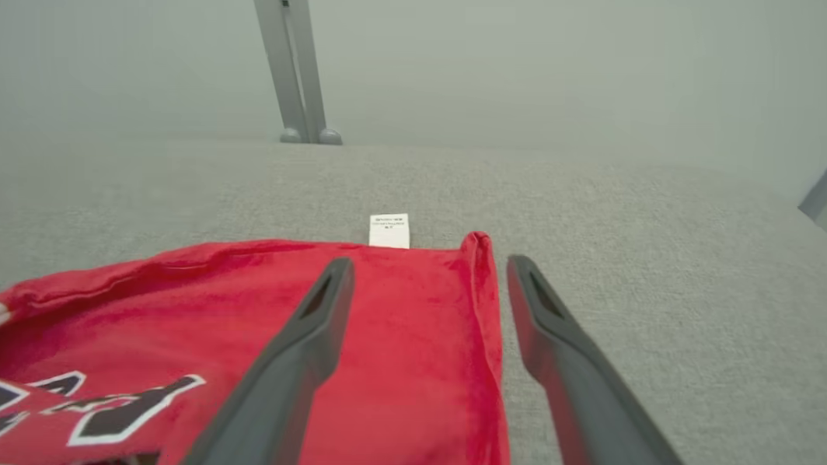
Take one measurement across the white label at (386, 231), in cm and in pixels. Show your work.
Physical size: about 2.6 cm
Edges: (370, 231), (409, 231)
Size in pixels = 409 - 370 = 39 px
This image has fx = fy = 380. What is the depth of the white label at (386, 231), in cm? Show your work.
Distance from the camera = focal length * physical size / size in pixels = 380 * 2.6 / 39 = 25.3 cm
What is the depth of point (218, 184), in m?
0.32
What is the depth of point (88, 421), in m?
0.12
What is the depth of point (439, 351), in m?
0.20
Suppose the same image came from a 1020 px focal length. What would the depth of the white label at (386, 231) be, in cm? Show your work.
Distance from the camera = focal length * physical size / size in pixels = 1020 * 2.6 / 39 = 68.0 cm
